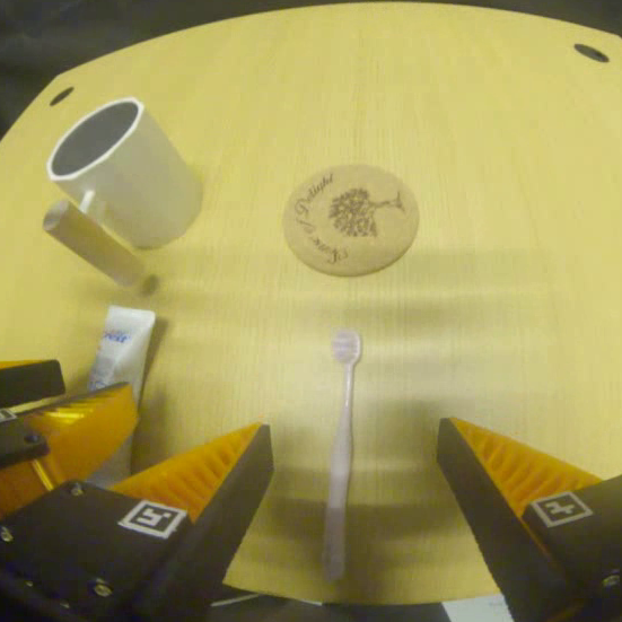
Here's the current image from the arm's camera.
To make the centring error on the toothpaste worse, should the camera be rotated left or right?
=> Right
Scanning this image right to left, as in Arabic, would you reach the toothpaste after or before the centre?
=> After
With col = int(2 * x / width), which index would the white cup get, column 0 or column 1?
=> Column 0
